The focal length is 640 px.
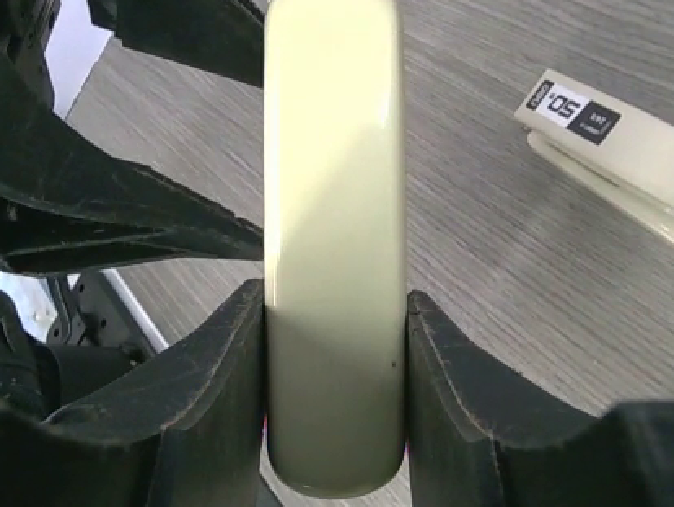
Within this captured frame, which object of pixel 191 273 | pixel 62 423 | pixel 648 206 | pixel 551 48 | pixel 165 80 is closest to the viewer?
pixel 62 423

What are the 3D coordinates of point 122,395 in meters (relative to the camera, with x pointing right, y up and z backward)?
(-0.028, -0.018, -0.084)

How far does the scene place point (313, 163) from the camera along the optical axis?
0.399ft

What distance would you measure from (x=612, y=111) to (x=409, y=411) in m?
0.145

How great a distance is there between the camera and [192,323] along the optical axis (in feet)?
1.286

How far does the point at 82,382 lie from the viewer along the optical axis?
13.88 inches

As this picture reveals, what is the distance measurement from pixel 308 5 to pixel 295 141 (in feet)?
0.086

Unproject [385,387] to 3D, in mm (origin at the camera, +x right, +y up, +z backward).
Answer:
(9, -25, -123)

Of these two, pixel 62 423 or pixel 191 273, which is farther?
pixel 191 273

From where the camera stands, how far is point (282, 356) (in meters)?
0.123

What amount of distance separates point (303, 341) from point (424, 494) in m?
0.035

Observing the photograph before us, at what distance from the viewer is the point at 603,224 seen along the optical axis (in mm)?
254

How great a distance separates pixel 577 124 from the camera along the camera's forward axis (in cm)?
22.7

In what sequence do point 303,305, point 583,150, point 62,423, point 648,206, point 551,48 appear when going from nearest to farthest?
1. point 62,423
2. point 303,305
3. point 583,150
4. point 648,206
5. point 551,48

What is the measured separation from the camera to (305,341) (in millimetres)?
123

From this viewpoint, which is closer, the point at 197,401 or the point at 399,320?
the point at 197,401

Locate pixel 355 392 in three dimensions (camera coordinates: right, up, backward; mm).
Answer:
(4, -26, -123)

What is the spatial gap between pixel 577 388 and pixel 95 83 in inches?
17.03

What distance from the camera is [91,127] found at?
500 millimetres

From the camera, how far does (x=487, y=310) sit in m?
0.278

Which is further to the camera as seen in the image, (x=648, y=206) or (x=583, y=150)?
(x=648, y=206)

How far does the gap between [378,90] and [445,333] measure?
4.7 centimetres

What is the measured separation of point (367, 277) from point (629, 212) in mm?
169
